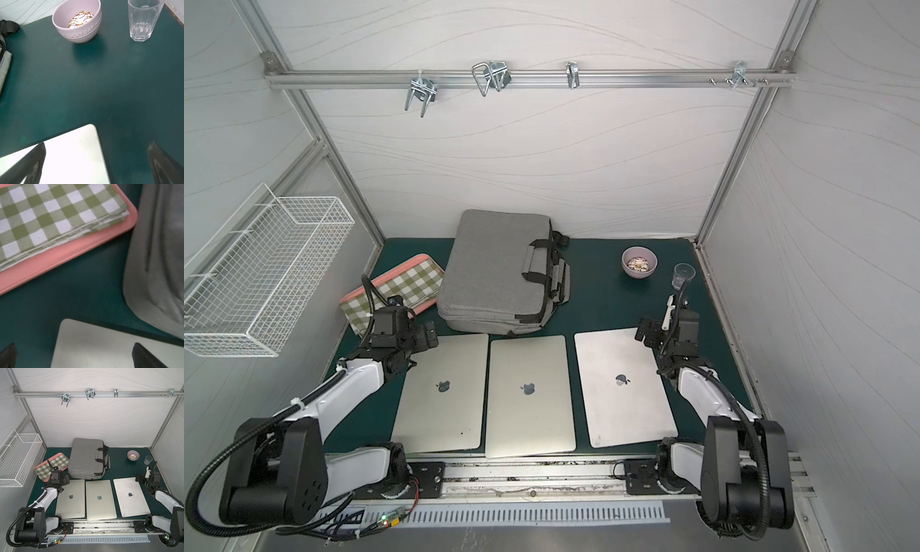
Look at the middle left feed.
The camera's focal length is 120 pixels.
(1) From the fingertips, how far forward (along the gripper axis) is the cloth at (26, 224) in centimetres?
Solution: 16.5 cm.
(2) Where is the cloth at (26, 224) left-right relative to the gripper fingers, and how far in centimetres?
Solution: Left by 8.4 cm.
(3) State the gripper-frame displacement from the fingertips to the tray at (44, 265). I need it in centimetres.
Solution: Left by 4.8 cm, up by 3.1 cm, forward by 11.8 cm.
